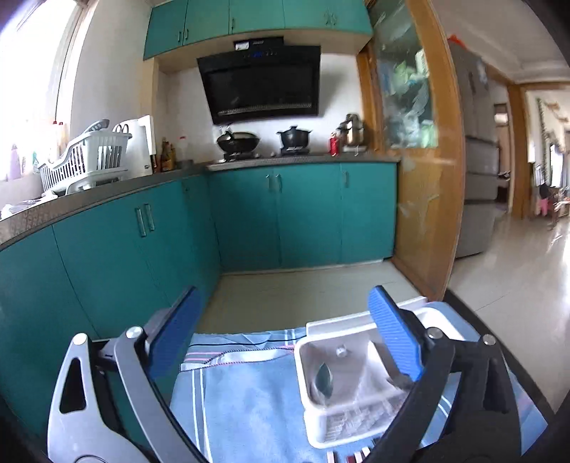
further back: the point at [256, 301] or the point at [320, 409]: The point at [256, 301].
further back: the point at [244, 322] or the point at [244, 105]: The point at [244, 105].
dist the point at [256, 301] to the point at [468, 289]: 5 feet.
